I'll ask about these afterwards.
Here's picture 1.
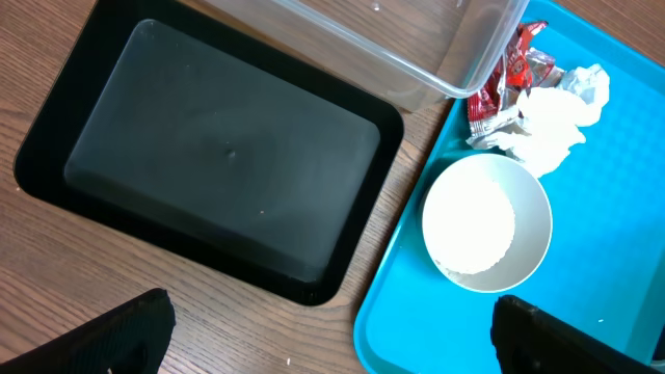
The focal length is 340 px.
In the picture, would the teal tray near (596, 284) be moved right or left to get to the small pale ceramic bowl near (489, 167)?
left

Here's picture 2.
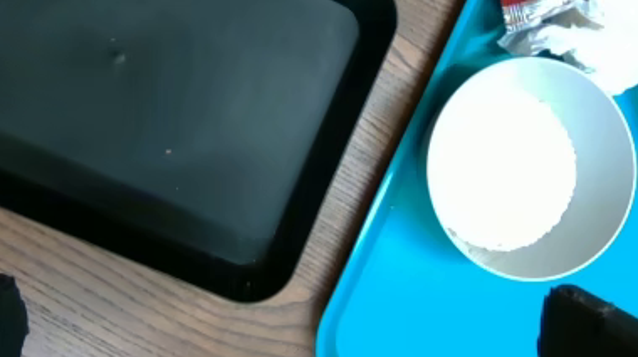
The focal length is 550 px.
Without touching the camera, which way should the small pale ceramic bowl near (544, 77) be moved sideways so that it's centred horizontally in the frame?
left

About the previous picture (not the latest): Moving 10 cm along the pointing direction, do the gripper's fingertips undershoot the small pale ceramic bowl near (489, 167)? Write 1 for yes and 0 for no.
1

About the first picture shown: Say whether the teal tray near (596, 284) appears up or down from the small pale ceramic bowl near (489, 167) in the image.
down

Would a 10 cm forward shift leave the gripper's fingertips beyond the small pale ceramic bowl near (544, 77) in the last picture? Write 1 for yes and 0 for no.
0

